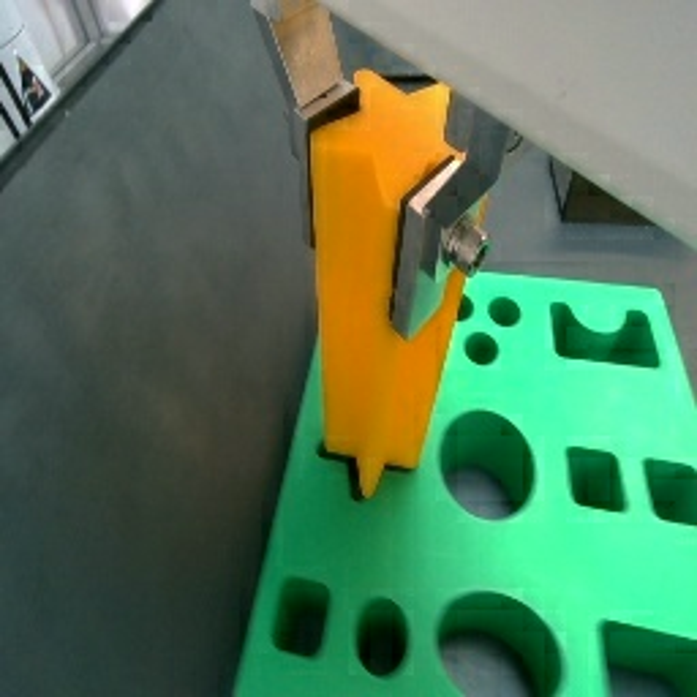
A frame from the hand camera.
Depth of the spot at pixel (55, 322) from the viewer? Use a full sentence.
The depth of the spot at pixel (55, 322) is 8.5 in.
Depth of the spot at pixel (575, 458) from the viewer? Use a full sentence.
The depth of the spot at pixel (575, 458) is 9.6 in.
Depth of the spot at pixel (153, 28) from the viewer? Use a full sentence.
The depth of the spot at pixel (153, 28) is 12.6 in.
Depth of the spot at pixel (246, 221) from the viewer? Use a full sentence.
The depth of the spot at pixel (246, 221) is 13.0 in.
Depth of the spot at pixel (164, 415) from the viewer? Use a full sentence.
The depth of the spot at pixel (164, 415) is 9.5 in.
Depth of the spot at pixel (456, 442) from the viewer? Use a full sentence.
The depth of the spot at pixel (456, 442) is 10.5 in.
